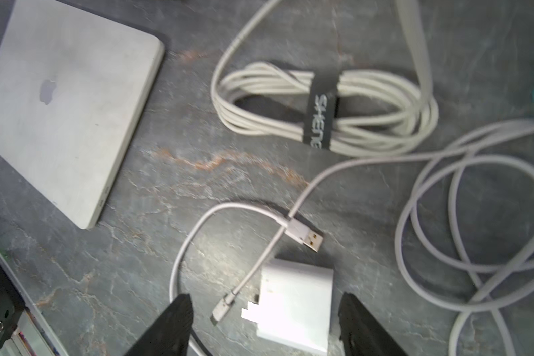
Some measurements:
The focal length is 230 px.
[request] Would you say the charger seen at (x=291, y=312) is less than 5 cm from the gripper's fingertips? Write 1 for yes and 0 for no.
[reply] 0
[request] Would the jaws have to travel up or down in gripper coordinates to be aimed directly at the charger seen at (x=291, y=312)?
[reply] down
